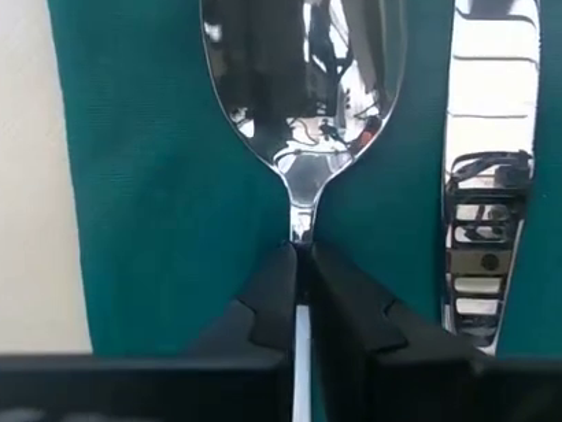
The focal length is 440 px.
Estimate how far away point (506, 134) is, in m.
0.093
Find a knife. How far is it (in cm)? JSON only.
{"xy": [490, 81], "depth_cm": 9.2}
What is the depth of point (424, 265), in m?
0.102
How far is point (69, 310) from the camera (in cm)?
11.5
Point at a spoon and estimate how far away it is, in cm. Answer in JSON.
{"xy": [304, 67], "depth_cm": 9.5}
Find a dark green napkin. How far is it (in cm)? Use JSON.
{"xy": [141, 150], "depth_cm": 10.4}
